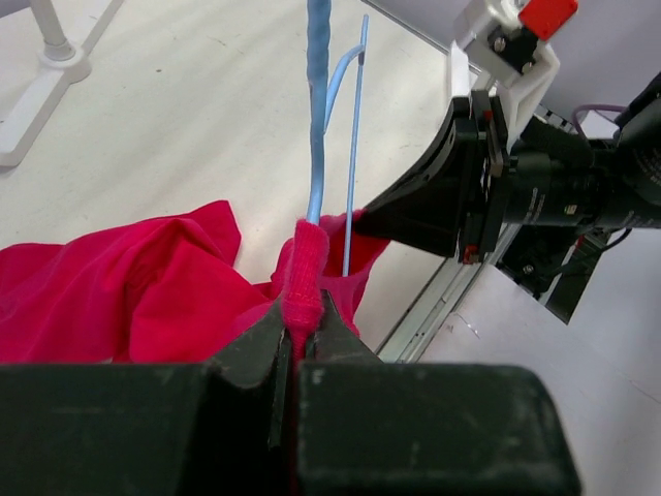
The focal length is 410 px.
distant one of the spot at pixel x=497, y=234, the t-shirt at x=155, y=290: the t-shirt at x=155, y=290
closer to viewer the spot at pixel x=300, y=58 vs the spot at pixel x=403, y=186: the spot at pixel x=403, y=186
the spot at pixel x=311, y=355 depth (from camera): 8.8 centimetres
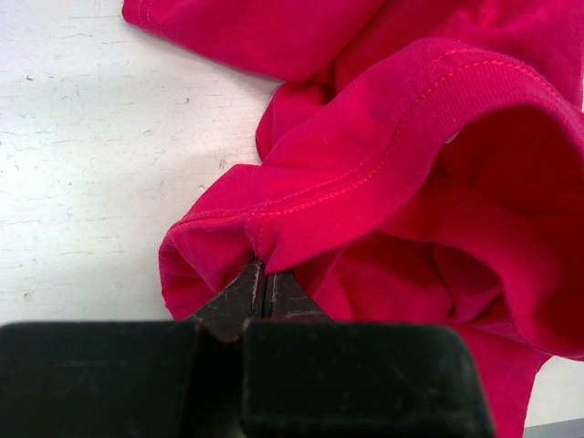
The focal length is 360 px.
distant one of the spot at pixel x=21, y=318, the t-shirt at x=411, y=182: the spot at pixel x=21, y=318
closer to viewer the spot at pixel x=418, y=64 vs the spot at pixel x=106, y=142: the spot at pixel x=418, y=64
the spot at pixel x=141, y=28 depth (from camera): 22.3 centimetres
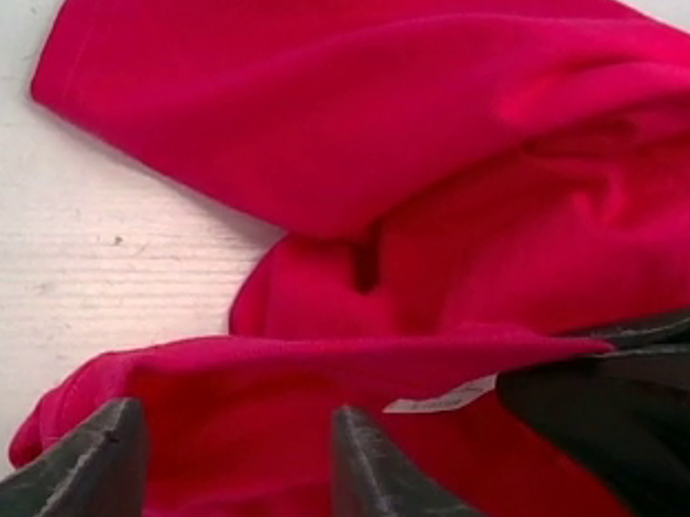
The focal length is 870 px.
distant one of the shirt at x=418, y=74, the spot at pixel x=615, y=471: the shirt at x=418, y=74
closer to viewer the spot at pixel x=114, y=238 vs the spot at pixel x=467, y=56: the spot at pixel x=467, y=56
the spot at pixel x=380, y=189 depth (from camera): 28.5 centimetres
